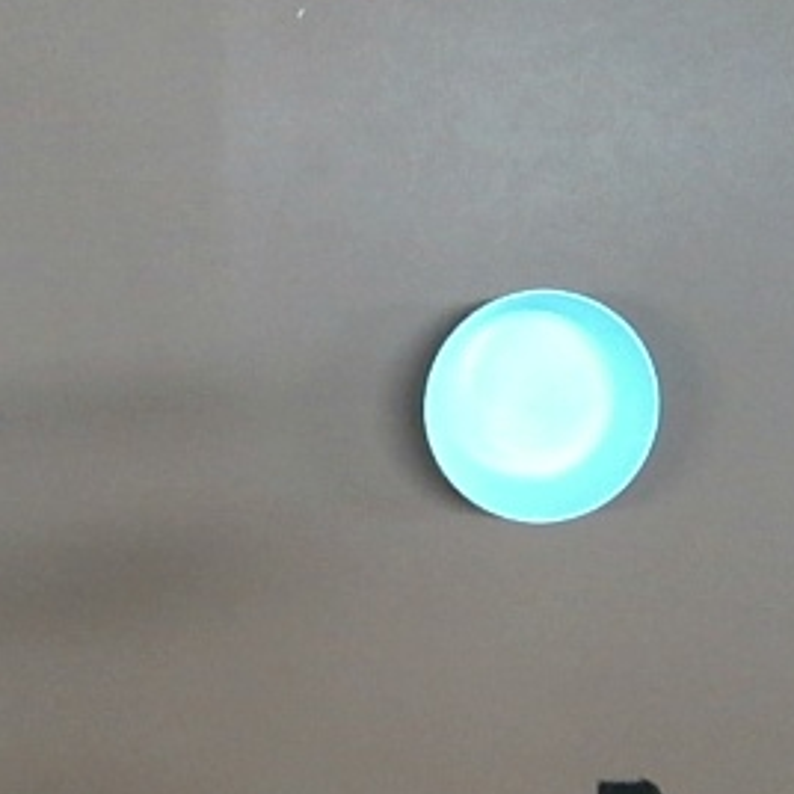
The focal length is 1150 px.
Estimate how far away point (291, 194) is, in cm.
61.7
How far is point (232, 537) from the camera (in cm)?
64.3
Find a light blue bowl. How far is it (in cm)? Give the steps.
Pixel: (543, 383)
Endpoints: (425, 407), (659, 407)
Size in pixels = 659 - 425 = 234 px
Physical size ≈ 12.3 cm
Distance from the camera = focal length * physical size / size in pixels = 1150 * 12.3 / 234 = 60.4 cm
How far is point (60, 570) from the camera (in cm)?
64.7
